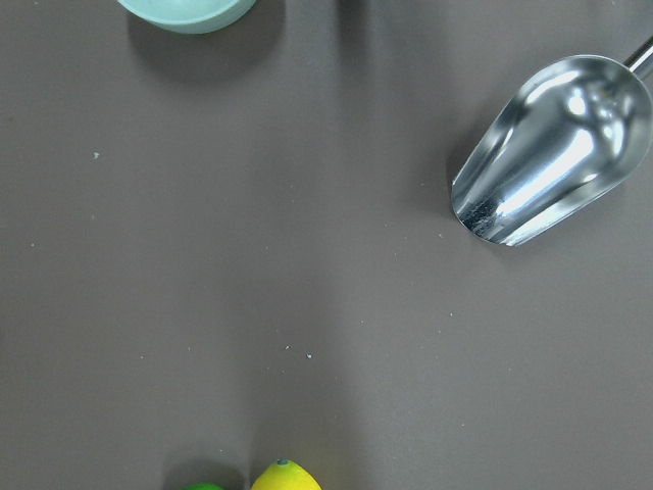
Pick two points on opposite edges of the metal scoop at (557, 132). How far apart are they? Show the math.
Real size: about 10.1 cm
Edge pixels: (525, 82), (599, 197)
Size in the image = sqrt((599 - 525)^2 + (197 - 82)^2) = 137 px
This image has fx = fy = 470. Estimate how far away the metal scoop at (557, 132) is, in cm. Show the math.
Depth = focal length * real size / size in the image = 470 * 10.1 / 137 = 34.6 cm
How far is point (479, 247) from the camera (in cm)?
37.7
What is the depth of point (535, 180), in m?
0.35
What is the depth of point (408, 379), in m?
0.38
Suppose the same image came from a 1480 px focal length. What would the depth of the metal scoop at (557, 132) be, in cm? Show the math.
Depth = focal length * real size / size in the image = 1480 * 10.1 / 137 = 109.1 cm
